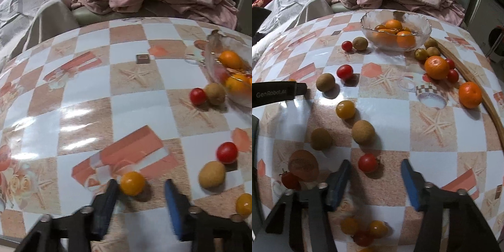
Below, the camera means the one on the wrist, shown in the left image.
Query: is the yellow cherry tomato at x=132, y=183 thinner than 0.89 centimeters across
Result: nope
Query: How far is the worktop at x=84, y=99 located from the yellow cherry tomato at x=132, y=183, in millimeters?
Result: 116 millimeters
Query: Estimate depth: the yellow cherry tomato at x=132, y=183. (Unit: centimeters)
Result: 11.2 centimeters
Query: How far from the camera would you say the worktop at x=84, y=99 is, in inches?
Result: 6.2 inches
